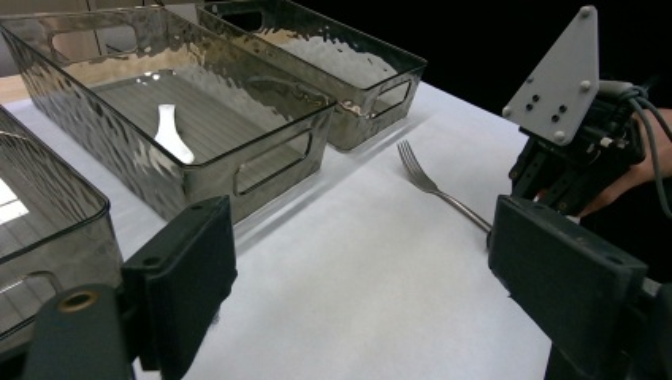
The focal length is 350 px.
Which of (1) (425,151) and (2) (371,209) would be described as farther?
(1) (425,151)

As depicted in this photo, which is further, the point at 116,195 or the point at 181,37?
the point at 181,37

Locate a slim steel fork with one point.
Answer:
[439, 193]

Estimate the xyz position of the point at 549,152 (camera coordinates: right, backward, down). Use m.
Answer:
(0.171, -0.274, -0.030)

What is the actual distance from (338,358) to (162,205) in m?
0.164

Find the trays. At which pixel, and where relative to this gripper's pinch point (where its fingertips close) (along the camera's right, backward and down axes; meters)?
[240,159], offset (-0.073, -0.116, -0.028)

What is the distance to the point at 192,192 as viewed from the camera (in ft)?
0.708

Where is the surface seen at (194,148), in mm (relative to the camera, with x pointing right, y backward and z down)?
(-137, -333, -41)

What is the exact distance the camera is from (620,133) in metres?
0.227

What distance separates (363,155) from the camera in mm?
383

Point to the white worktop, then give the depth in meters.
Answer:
(357, 303), 0.245 meters

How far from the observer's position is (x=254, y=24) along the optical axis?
21.17 inches

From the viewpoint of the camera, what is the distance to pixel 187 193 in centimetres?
21.7

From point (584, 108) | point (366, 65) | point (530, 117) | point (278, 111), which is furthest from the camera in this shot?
point (366, 65)

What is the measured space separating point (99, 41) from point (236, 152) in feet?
0.873

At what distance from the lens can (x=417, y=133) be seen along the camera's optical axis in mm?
445

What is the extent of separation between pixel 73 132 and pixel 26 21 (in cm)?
10.8

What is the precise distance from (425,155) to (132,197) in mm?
305

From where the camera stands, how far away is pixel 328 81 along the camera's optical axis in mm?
340

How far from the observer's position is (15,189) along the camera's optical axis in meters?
0.256
